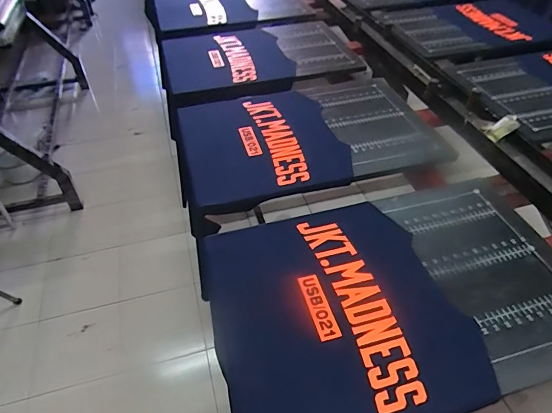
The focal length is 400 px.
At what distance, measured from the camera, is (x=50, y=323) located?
1461mm

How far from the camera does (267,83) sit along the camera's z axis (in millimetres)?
1151

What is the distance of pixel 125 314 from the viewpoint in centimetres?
151.6

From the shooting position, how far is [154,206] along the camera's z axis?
180.9cm

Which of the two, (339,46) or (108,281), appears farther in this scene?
(108,281)

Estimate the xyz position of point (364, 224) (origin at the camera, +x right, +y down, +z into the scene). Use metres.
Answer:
(0.168, 0.034, 0.764)

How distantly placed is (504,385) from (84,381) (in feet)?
4.22

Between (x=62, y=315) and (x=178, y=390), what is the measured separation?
52.5cm

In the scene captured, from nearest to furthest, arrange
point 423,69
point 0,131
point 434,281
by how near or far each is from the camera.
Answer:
point 434,281, point 423,69, point 0,131

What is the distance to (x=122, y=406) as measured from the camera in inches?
51.94

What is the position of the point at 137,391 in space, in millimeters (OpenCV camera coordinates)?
(-461, 617, 1345)

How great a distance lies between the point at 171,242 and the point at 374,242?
3.860 feet

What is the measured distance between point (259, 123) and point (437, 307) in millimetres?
600

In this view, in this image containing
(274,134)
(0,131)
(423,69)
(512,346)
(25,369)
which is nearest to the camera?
(512,346)

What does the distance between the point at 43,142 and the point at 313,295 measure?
1.91 meters

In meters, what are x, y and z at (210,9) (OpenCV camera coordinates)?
(-0.246, -0.736, 1.504)

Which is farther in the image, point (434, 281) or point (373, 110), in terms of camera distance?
point (373, 110)

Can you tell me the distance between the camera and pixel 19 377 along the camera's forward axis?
1322 millimetres

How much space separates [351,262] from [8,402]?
123.7cm

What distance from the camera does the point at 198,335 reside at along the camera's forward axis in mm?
1481

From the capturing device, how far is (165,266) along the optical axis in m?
1.66

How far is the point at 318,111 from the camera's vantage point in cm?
103.1
